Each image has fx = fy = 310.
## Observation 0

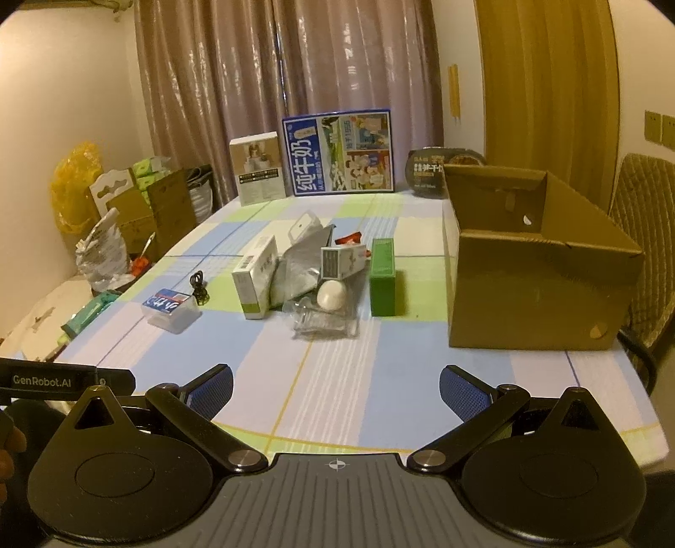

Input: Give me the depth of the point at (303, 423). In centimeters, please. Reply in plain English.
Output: It's roughly 26.4 centimetres from the lens.
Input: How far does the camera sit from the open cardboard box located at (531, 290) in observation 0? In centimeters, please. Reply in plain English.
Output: It's about 25.9 centimetres away.
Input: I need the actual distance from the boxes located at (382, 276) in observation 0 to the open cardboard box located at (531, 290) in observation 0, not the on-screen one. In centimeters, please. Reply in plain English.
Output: Estimated: 16.6 centimetres.
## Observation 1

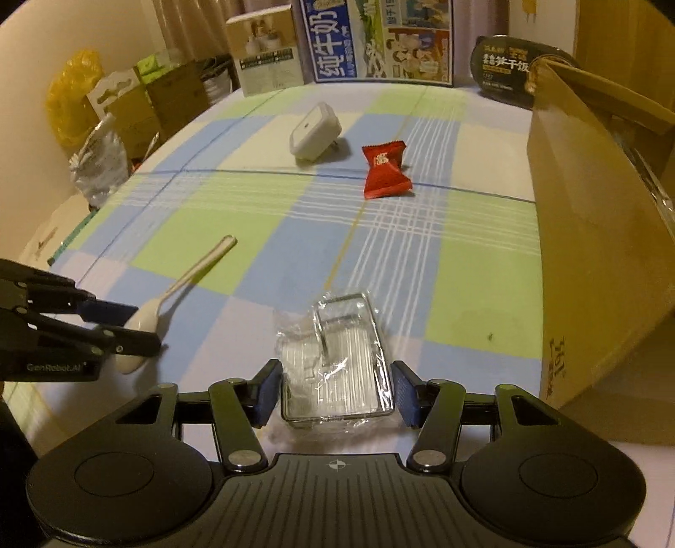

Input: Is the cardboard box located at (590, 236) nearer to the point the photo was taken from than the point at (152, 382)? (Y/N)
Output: Y.
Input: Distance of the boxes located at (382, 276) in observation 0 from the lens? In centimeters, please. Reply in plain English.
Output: I'd estimate 35.7 centimetres.
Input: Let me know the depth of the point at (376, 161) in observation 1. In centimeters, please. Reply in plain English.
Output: That's 28.9 centimetres.
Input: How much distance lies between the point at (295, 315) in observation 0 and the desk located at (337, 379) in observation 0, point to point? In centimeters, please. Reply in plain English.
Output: Straight line: 10.8 centimetres.
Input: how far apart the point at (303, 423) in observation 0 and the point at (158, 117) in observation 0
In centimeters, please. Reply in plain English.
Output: roughly 220.9 centimetres
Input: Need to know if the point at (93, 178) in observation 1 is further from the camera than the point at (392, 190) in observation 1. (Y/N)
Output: Y.
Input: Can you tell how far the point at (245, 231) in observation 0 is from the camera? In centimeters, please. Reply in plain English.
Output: 68.2 centimetres from the camera.
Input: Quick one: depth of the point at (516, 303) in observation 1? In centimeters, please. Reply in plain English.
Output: About 19.8 centimetres from the camera.
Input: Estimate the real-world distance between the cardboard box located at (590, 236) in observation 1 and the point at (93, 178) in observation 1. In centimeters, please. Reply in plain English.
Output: The distance is about 132.5 centimetres.
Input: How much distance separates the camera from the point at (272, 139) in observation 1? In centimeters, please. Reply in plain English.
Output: Estimated at 40.3 centimetres.
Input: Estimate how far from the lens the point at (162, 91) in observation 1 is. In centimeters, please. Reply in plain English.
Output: Roughly 90.0 centimetres from the viewpoint.
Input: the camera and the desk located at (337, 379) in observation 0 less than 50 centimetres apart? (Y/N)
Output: Y.
